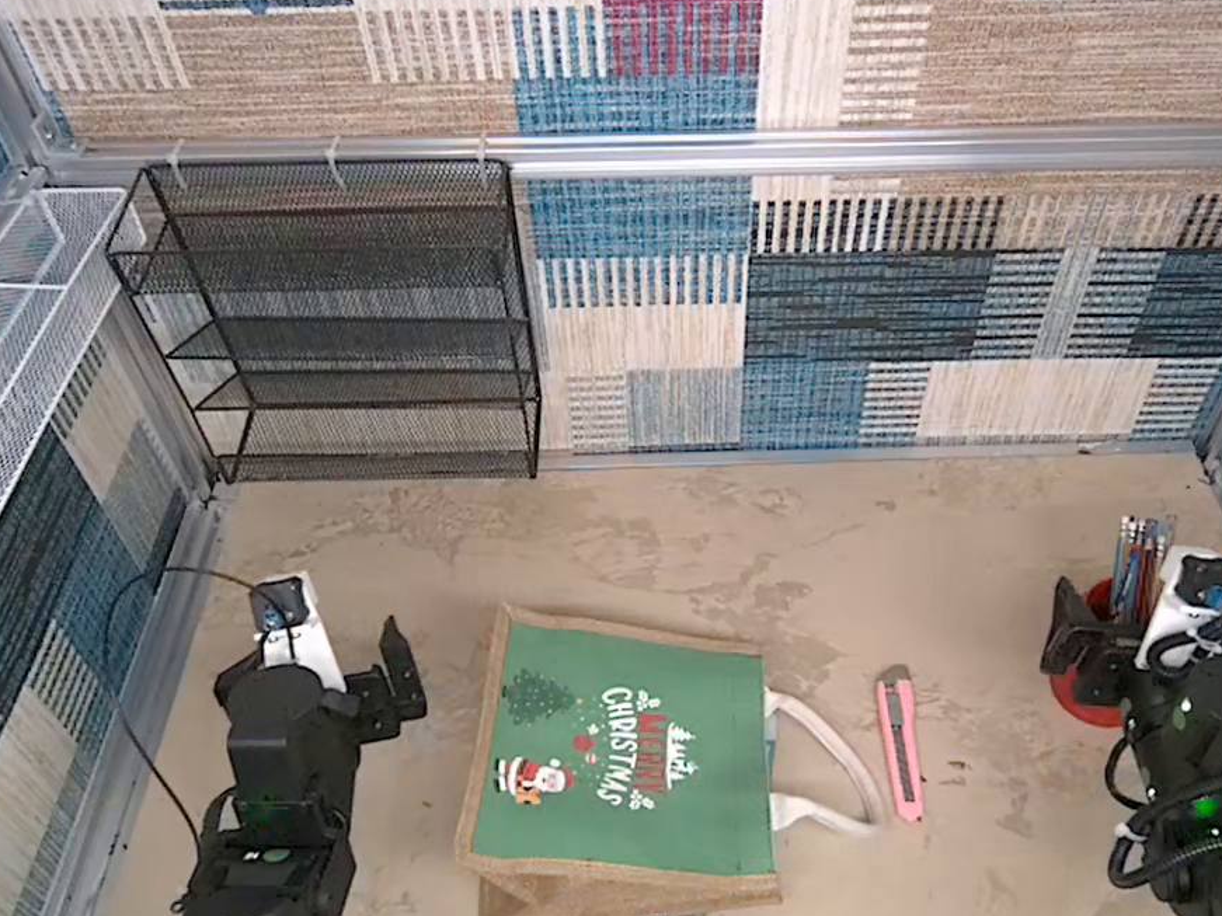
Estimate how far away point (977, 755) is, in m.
0.993
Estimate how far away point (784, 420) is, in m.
1.244
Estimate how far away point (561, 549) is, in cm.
114.9
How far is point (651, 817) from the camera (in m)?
0.850
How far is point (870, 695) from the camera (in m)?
1.025
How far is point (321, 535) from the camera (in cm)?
117.2
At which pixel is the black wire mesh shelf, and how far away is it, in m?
(281, 314), 1.130 m
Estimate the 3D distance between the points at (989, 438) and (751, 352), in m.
0.316
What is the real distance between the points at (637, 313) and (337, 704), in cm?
61.8
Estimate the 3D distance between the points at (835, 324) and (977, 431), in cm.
24.5
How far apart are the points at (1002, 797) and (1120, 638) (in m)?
0.237
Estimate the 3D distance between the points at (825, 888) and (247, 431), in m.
0.762
